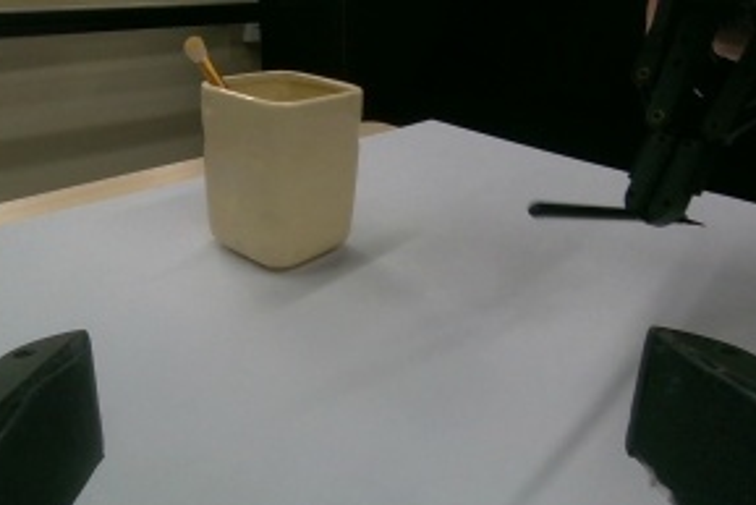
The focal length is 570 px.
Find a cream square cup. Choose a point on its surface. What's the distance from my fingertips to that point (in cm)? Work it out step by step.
Where the fingertips would meet: pixel (355, 351), depth: about 11.4 cm
Cream square cup: pixel (281, 121), depth: about 32.1 cm
Forward = object depth - fingertip depth = 32.1 - 11.4 = 20.7 cm
Right of the fingertips: about -2.4 cm
Down from the fingertips: about -11.6 cm
Straight-line distance = sqrt(forward^2 + right^2 + down^2) = sqrt(20.7^2 + (-2.4)^2 + (-11.6)^2) = 23.8 cm
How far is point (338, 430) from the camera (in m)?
0.259
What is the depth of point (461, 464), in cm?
24.5
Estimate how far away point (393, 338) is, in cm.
32.1
